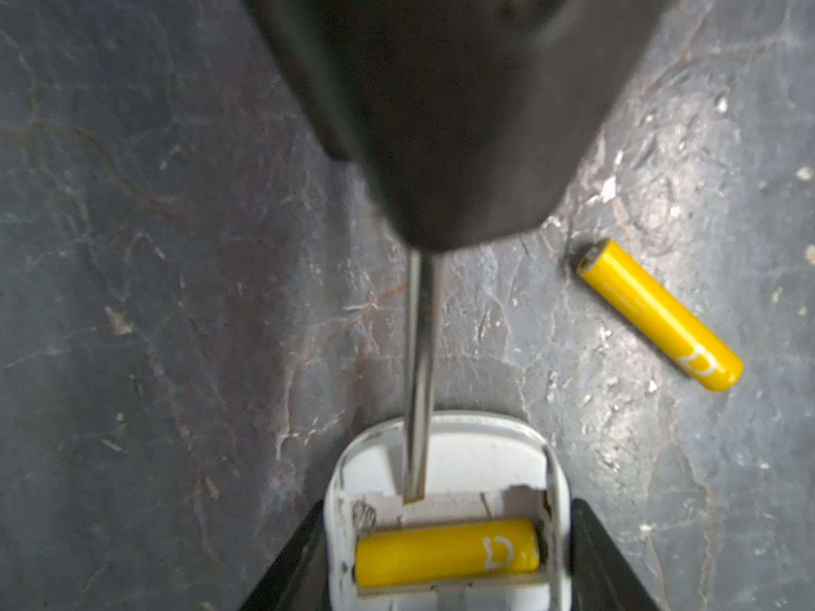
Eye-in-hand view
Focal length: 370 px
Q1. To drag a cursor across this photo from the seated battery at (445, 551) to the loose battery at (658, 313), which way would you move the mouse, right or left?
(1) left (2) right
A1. (2)

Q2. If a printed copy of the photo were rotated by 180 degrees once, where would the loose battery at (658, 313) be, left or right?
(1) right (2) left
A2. (2)

